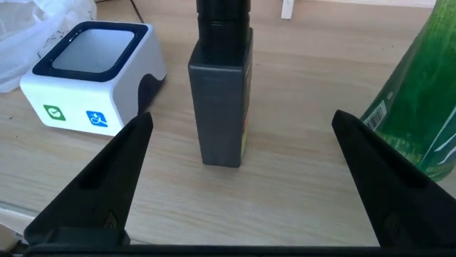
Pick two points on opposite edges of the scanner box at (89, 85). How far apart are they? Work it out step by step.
Physical size ≈ 14.9 cm
Opposite edges: (46, 124), (153, 29)
Size in the image = sqrt((153 - 46)^2 + (124 - 29)^2) = 143 px
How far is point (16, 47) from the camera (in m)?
0.31
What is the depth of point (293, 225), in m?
0.18
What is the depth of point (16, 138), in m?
0.25
